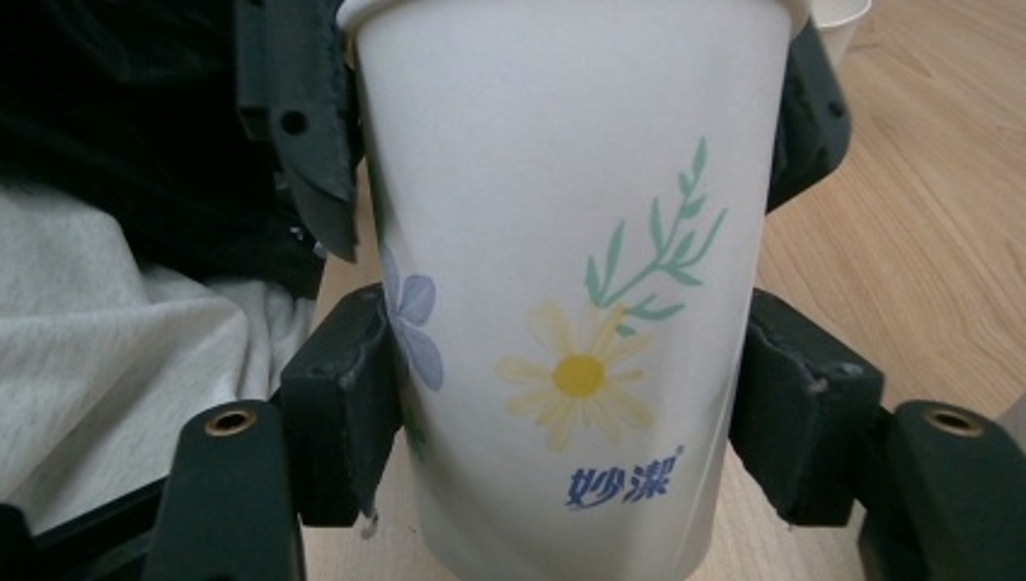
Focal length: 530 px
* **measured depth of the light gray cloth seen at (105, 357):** 20.0 centimeters
